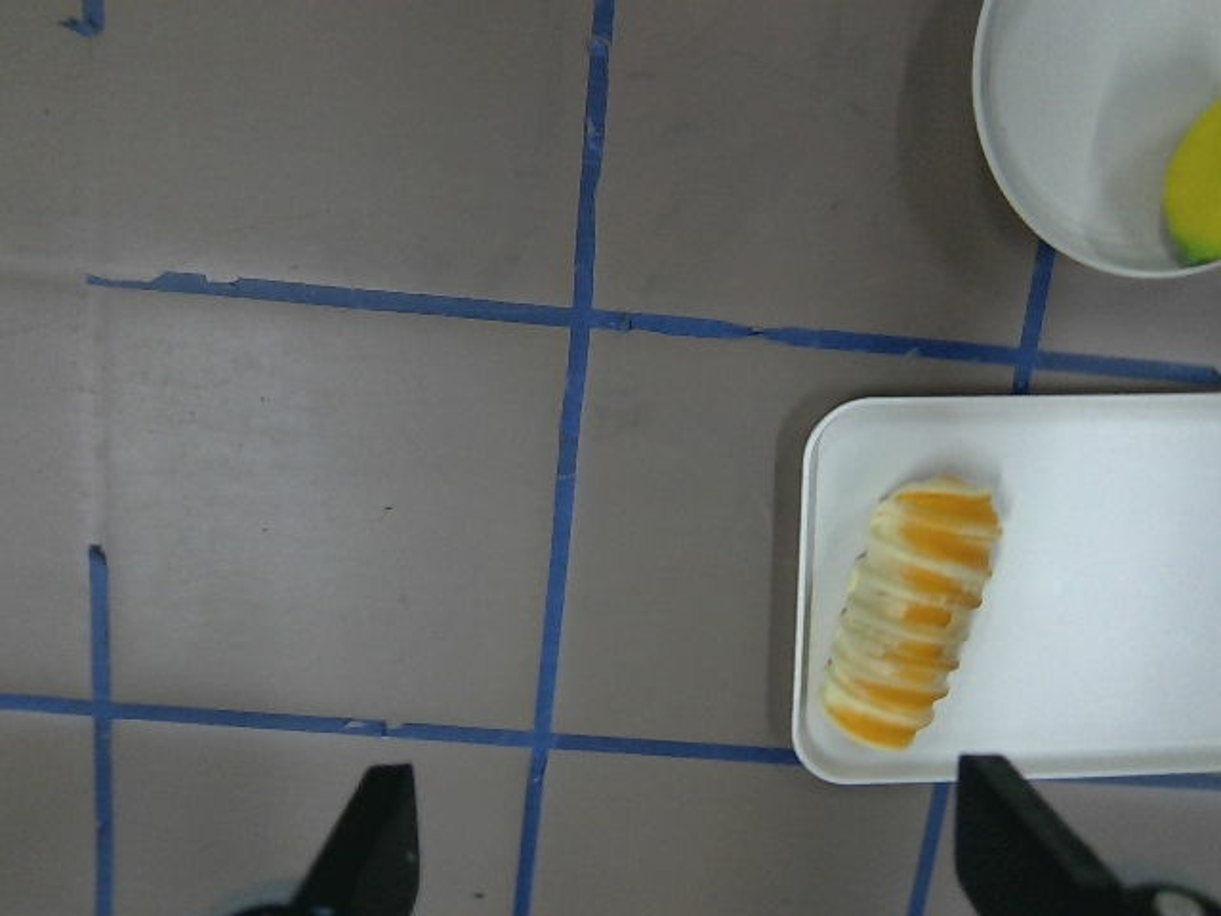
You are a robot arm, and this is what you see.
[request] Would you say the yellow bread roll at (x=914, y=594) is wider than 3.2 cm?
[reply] Yes
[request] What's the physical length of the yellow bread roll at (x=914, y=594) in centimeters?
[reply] 14.6
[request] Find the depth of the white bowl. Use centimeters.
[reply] 43.7
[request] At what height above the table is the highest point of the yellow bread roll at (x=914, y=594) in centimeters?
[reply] 4.5
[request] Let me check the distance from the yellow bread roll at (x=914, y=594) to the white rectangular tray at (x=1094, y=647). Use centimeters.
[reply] 13.8
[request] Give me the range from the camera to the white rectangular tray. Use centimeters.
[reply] 50.3
